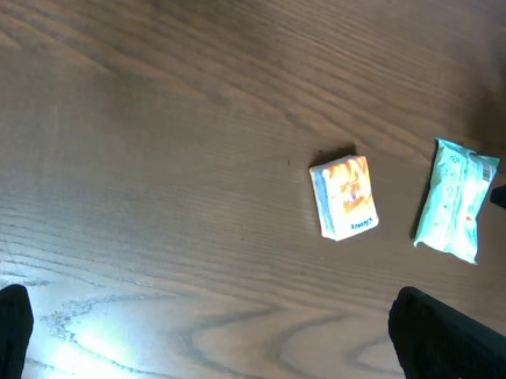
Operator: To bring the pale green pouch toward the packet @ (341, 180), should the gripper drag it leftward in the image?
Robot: Yes.
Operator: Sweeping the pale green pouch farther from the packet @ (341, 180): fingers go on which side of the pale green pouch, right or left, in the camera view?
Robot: Left.
